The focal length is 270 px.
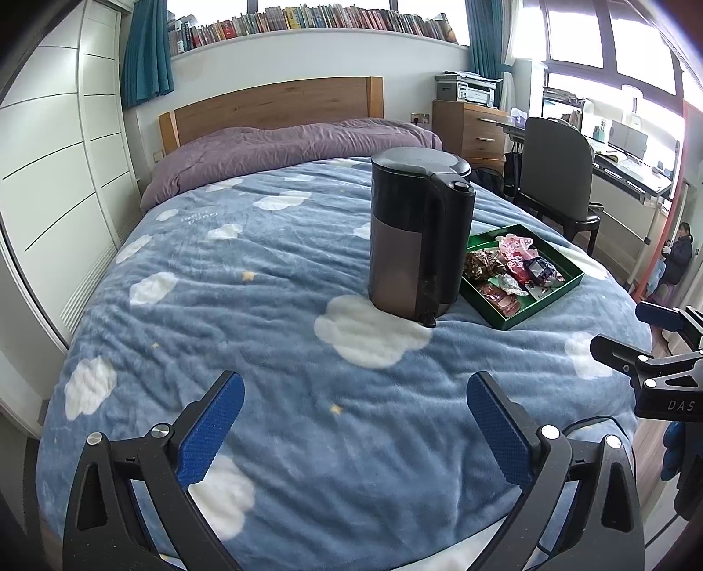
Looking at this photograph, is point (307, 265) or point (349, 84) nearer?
point (307, 265)

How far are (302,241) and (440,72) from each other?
2.07 metres

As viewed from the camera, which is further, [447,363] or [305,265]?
[305,265]

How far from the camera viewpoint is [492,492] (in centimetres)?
21.3

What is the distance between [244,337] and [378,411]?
225mm

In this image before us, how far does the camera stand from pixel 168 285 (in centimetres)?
49.5

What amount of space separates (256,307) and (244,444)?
22.8 cm

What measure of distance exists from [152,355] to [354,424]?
34.8 cm

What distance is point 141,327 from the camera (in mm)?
401

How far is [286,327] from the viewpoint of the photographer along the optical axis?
39.9 cm

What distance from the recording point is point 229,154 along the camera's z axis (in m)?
1.09

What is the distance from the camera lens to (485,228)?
604mm

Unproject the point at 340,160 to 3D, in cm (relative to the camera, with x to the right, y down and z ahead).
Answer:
(-5.6, -61.4, 111.2)

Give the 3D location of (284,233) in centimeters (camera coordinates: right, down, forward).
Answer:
(-16.2, -15.1, 61.6)

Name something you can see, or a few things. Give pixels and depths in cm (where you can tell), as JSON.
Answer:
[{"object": "tray", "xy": [545, 303], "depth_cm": 39.1}, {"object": "person", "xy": [677, 254]}, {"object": "kettle", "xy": [418, 237], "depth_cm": 31.9}]

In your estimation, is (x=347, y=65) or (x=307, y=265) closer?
(x=307, y=265)

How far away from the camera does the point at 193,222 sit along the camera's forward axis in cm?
73.8

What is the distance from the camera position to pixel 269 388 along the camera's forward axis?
32.6 centimetres
